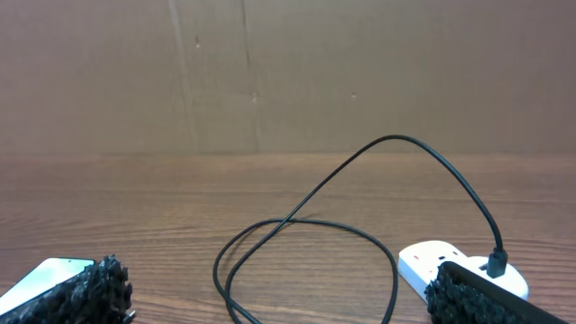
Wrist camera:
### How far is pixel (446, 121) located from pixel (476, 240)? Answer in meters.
0.268 m or so.

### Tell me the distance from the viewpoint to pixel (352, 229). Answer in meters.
That's 0.401 m.

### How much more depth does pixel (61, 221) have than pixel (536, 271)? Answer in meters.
Looks like 0.150 m.

